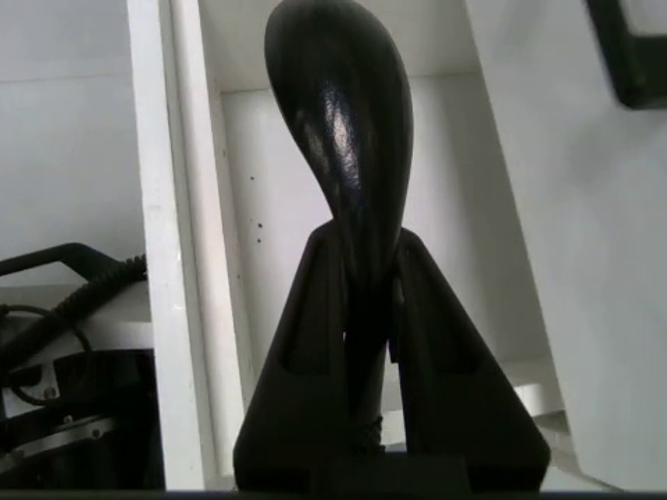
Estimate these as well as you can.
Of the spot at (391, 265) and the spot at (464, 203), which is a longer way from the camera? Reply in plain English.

The spot at (464, 203) is the farther one.

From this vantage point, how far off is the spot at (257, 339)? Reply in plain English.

The spot at (257, 339) sits about 38.6 cm away.

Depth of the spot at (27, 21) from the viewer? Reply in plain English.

Approximately 85.6 cm.

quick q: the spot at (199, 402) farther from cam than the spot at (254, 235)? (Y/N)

N

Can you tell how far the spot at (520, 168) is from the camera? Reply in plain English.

23.4 cm or so.

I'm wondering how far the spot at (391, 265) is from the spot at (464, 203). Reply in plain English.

It comes to 33.5 cm.

